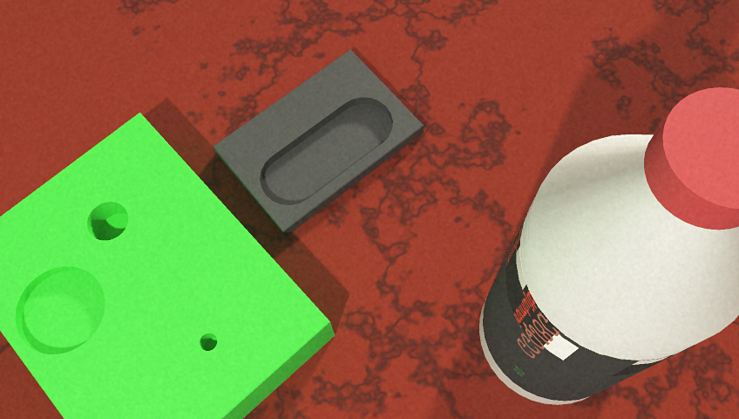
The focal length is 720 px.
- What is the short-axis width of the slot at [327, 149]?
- 0.030 m
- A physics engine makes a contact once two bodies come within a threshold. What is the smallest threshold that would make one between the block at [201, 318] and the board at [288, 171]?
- 0.014 m
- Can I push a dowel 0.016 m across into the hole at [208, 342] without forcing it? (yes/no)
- no
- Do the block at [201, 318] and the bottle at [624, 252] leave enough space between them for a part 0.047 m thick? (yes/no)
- yes
